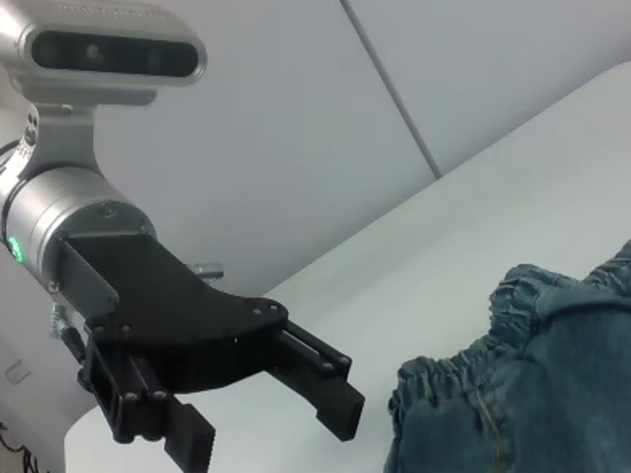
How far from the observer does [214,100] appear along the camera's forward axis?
2.656ft

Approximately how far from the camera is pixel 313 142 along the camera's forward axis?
0.846 meters

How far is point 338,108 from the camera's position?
84.3cm

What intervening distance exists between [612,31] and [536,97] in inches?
3.52

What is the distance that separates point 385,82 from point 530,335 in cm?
40.1

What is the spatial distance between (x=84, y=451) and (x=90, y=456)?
19mm

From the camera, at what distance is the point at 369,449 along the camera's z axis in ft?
1.760

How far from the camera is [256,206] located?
850 millimetres

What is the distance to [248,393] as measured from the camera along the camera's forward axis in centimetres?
69.5

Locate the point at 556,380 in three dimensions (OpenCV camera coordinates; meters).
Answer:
(0.113, 0.068, 0.454)

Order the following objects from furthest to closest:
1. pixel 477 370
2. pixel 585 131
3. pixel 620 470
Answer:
pixel 585 131, pixel 477 370, pixel 620 470

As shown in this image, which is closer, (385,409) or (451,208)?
(385,409)

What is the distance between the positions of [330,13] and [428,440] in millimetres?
446

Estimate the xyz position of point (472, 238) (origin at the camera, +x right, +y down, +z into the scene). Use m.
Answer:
(0.117, 0.002, 0.722)

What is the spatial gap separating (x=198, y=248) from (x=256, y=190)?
0.233 ft

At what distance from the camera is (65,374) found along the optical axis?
0.852 metres

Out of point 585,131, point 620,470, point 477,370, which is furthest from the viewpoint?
point 585,131

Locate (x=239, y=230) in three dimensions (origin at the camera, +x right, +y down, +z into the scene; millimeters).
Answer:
(-67, -5, 852)

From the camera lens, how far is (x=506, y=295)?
0.527 metres

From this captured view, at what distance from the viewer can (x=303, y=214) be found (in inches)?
34.04

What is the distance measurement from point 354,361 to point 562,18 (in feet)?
1.339

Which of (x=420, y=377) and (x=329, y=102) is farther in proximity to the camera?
(x=329, y=102)

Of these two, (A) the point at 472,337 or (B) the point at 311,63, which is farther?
(B) the point at 311,63
